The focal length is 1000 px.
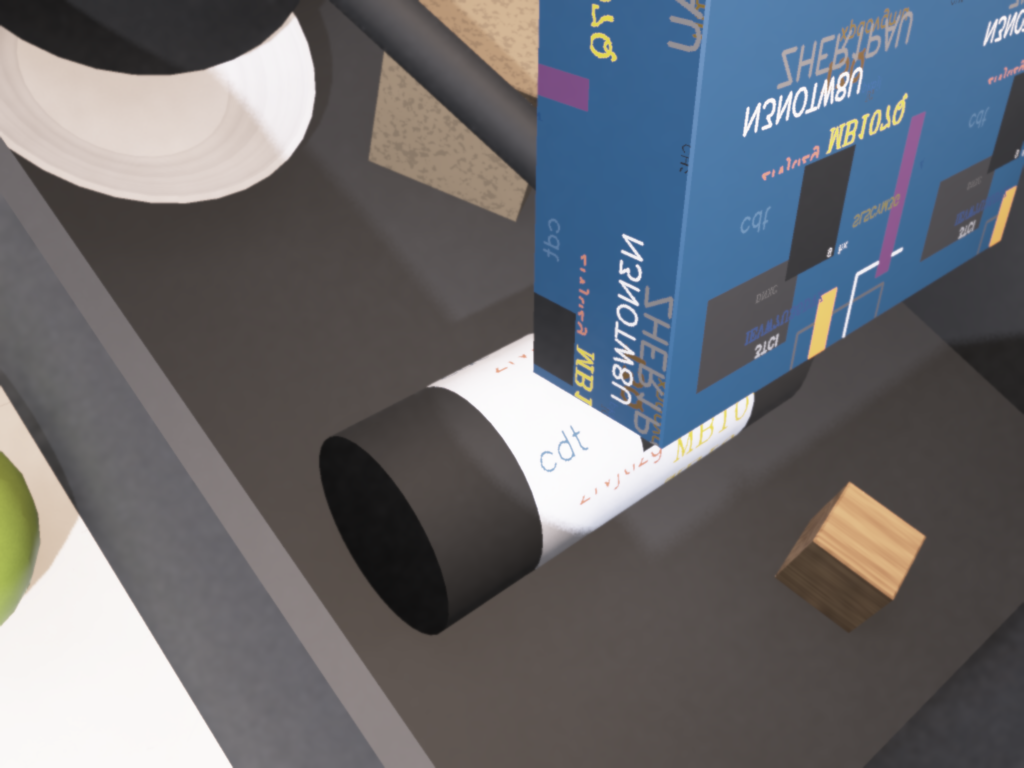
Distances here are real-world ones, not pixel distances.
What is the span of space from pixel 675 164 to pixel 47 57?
12.00 inches

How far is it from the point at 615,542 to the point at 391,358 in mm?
123

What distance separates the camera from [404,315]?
44.3cm

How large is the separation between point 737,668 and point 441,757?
12.0 cm

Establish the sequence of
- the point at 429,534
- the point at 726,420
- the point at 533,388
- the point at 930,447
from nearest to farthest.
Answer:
the point at 429,534 → the point at 533,388 → the point at 726,420 → the point at 930,447

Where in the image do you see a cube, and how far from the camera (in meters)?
[851,558], 0.379 meters

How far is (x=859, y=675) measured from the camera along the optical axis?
1.284 feet

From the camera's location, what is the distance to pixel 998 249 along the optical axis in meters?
0.469

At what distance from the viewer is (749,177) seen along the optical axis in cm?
26.8

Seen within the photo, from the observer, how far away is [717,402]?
0.309 metres

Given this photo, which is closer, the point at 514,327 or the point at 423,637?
the point at 423,637

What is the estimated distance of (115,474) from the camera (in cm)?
26.2

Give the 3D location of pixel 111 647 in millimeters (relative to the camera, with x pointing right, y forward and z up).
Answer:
(-136, 338, -89)

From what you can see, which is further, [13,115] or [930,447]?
[930,447]

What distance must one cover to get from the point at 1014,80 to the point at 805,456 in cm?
17.5

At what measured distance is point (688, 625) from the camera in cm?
38.7

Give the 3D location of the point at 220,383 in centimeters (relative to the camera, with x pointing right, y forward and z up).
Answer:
(-11.8, 40.2, 0.0)

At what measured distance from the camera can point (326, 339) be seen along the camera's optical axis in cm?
42.6
